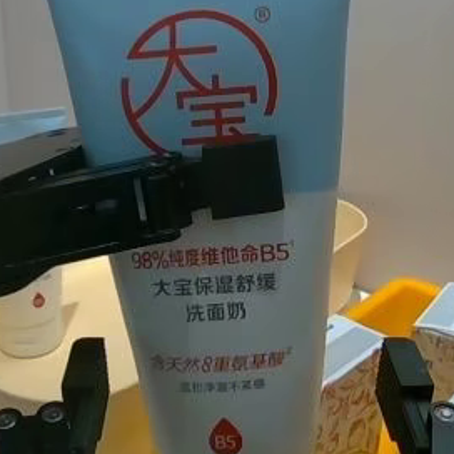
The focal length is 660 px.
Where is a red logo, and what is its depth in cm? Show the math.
Location: (211, 37)
Endpoints: (120, 90), (275, 66)
Apparent span = √((275 - 120)² + (90 - 66)²) = 157 px
True span ≈ 3.8 cm
Distance = focal length × true span / apparent span = 660 × 3.8 / 157 = 16.0 cm
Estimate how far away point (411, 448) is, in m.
0.15
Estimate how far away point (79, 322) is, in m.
0.53
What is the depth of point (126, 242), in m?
0.15
